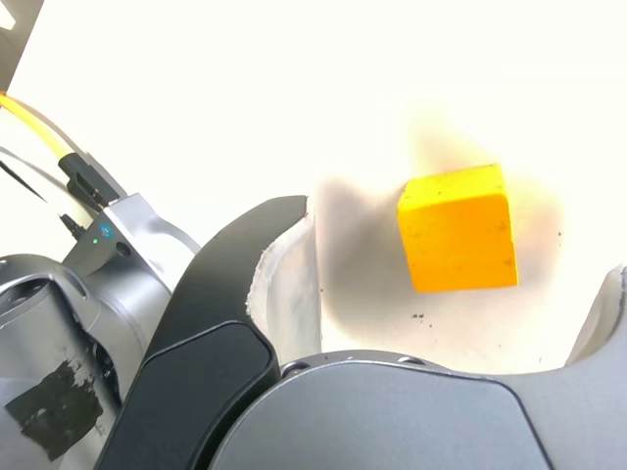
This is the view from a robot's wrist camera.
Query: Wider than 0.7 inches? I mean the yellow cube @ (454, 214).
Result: Yes.
